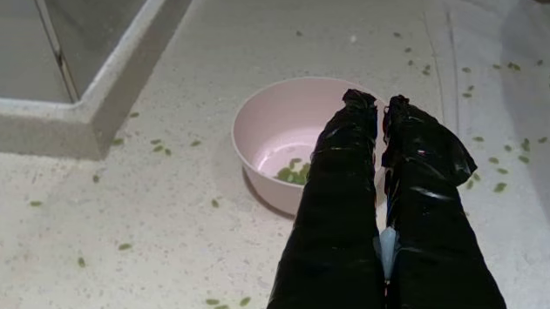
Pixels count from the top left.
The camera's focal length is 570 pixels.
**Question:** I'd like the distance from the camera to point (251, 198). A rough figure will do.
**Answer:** 42 cm

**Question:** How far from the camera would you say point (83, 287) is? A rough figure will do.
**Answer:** 37 cm

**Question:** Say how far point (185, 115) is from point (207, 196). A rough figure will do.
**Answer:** 10 cm

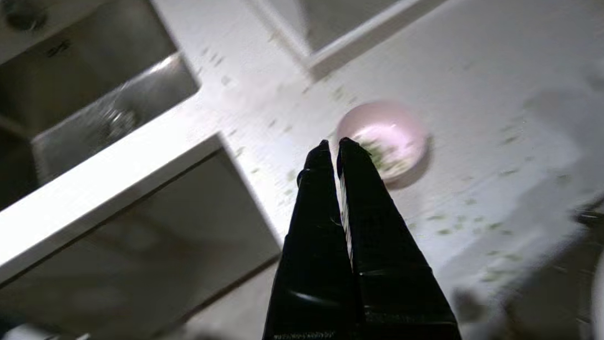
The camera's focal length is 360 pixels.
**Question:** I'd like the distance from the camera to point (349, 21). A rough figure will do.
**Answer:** 55 cm

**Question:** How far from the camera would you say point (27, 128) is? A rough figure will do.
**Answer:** 92 cm

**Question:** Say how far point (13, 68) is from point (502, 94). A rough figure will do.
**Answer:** 99 cm

